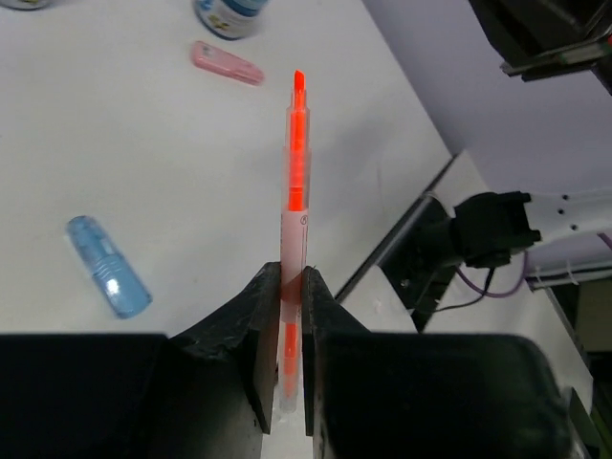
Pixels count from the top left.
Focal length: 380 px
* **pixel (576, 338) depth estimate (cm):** 84.5
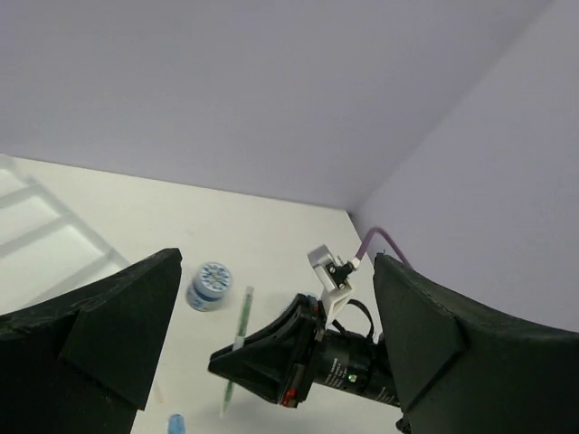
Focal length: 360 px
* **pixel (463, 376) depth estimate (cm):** 7.2
